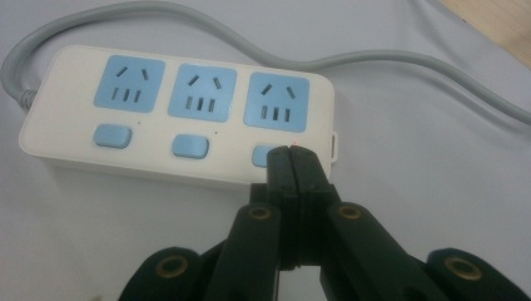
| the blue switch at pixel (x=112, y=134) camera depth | 14.3 cm |
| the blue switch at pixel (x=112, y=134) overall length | 1.9 cm |
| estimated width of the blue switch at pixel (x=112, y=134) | 1.2 cm |
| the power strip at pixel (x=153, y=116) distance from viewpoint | 14.9 cm |
